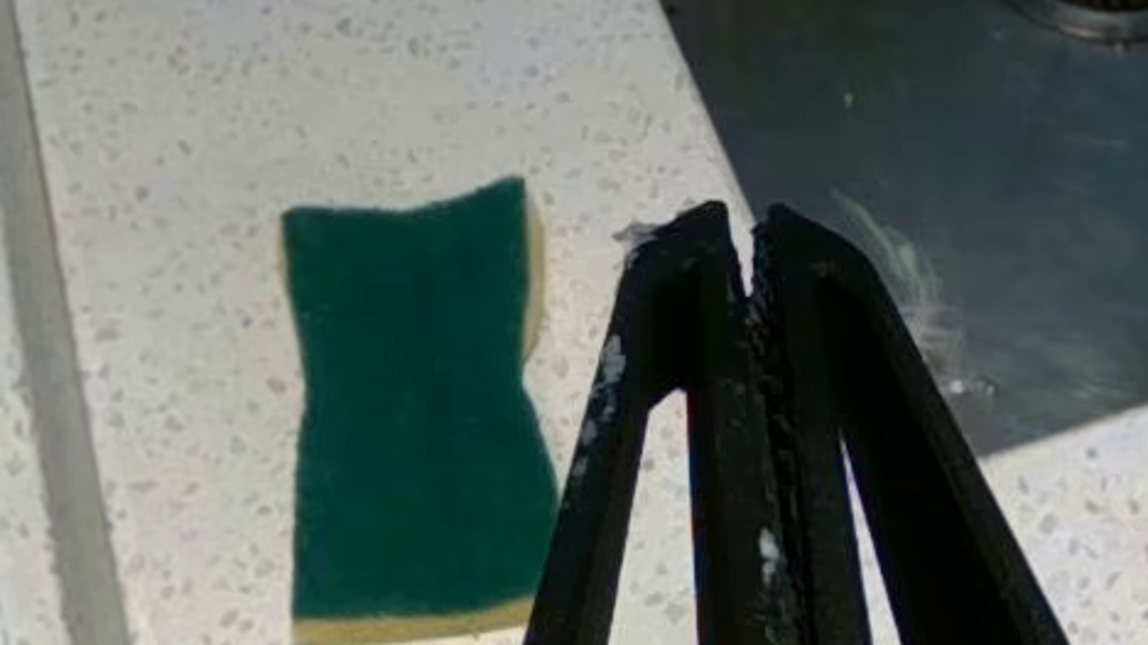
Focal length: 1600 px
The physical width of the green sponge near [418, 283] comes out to 1.9 inches.
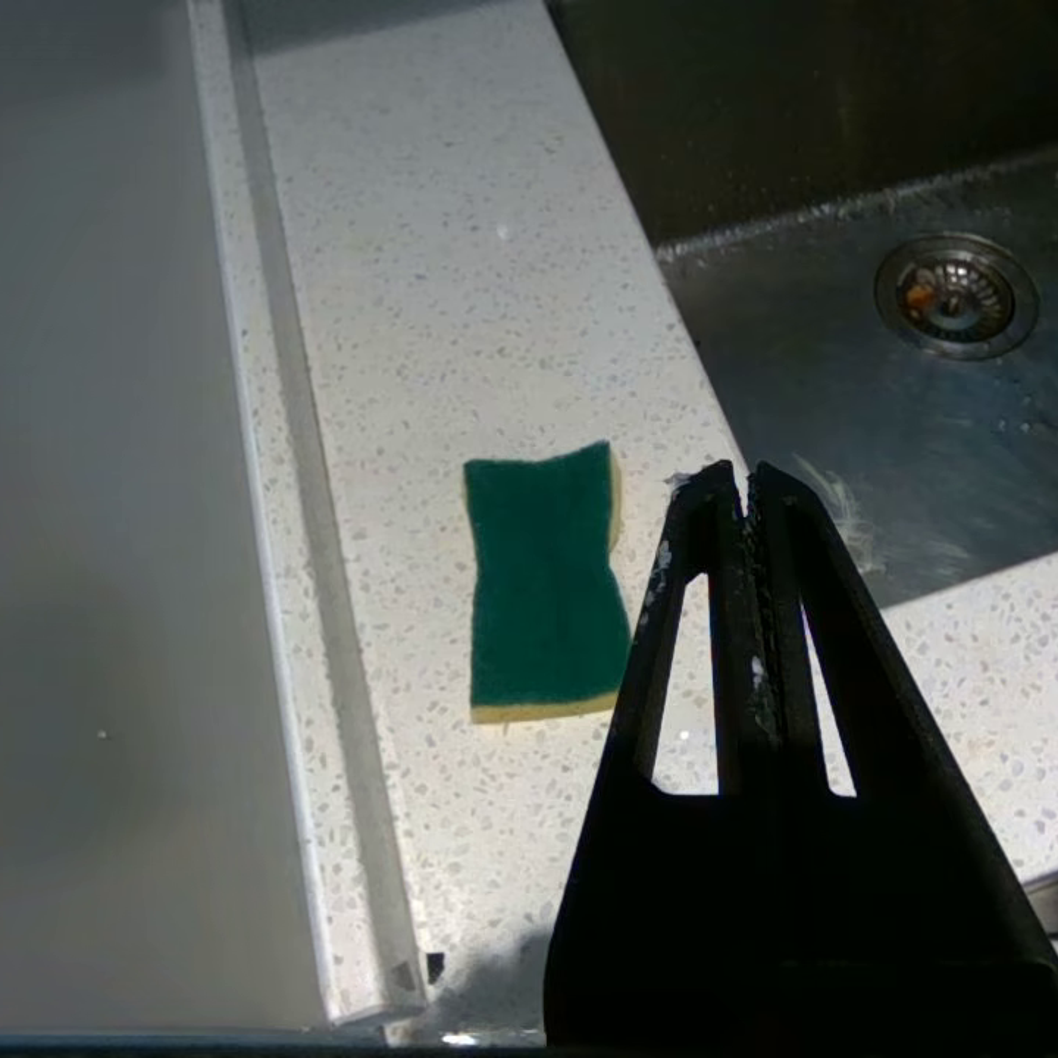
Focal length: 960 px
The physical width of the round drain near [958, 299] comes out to 4.7 inches.
